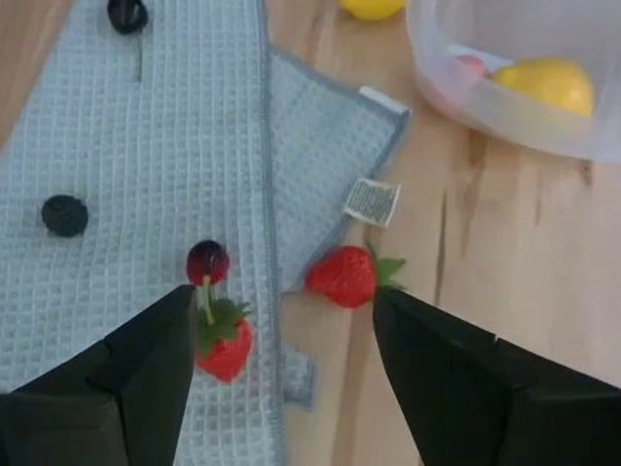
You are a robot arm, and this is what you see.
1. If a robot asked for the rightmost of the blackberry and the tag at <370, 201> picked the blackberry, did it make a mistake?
yes
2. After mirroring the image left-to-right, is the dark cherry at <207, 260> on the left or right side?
right
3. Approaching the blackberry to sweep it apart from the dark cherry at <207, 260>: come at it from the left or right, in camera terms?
right
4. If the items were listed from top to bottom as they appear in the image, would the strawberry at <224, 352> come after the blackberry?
yes
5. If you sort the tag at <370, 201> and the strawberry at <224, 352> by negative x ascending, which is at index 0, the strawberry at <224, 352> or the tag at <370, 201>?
the tag
